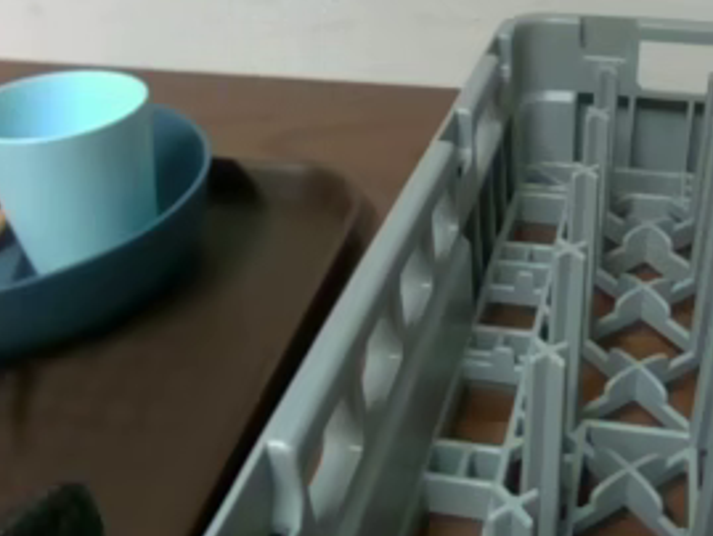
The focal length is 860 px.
Pixel [298, 131] is how far from the camera?
57.5 cm
What's the camera depth reading for pixel [621, 110]?
45.6 cm
Find the distance between pixel [152, 27] and pixel [234, 43].
6.4 cm
quick q: pixel [467, 463] under 15 cm from the cam?
no
How far into the scene is pixel [234, 43], counting from the camera?
65.6 cm
how much deeper in the frame is pixel [258, 155] than pixel [621, 213]
10.0 cm
Please compute the straight-line distance between pixel [621, 110] and pixel [621, 213].
5.8 cm
